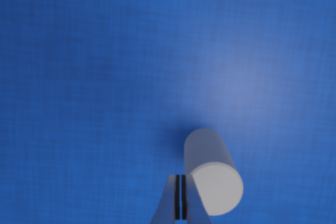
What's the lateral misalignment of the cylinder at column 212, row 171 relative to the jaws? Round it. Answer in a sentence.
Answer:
With respect to the gripper tips, the lateral displacement of the cylinder at column 212, row 171 is 2 cm right.
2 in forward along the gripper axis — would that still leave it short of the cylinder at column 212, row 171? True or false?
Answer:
False
